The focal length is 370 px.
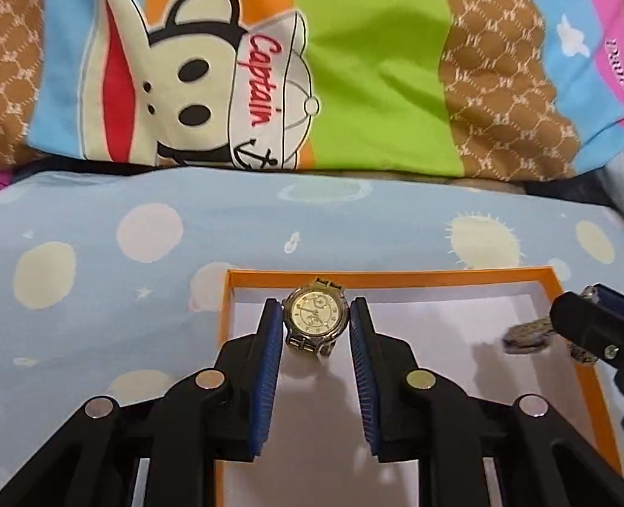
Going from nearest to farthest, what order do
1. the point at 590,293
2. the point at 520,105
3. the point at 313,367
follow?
the point at 590,293, the point at 313,367, the point at 520,105

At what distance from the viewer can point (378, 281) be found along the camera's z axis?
0.21 m

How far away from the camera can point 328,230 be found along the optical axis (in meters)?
0.25

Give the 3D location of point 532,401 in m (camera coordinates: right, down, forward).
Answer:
(0.045, 0.032, 0.064)

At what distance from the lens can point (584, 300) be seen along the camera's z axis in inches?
4.79

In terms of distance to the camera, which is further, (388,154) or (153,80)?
(388,154)

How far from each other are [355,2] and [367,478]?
34.7 centimetres

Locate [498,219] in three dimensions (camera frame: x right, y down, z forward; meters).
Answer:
(0.154, -0.025, 0.282)

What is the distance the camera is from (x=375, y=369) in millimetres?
85

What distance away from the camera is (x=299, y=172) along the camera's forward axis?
0.31 m

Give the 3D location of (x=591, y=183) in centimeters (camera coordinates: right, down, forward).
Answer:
(32.6, -7.1, 34.1)

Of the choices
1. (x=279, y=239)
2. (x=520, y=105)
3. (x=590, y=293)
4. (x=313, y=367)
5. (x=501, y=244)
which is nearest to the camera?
(x=590, y=293)

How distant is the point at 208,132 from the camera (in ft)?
0.93

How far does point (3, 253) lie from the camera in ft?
0.67

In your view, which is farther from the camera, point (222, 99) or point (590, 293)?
point (222, 99)

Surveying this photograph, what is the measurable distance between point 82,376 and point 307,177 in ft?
0.69

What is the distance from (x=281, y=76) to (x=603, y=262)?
0.34 metres

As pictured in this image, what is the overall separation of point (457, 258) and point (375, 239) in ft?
0.20

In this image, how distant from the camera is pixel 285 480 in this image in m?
0.15

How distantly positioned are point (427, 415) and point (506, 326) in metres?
0.18

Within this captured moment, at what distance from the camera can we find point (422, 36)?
0.969ft

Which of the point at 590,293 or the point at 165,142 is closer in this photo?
the point at 590,293

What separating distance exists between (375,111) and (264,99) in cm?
10.5
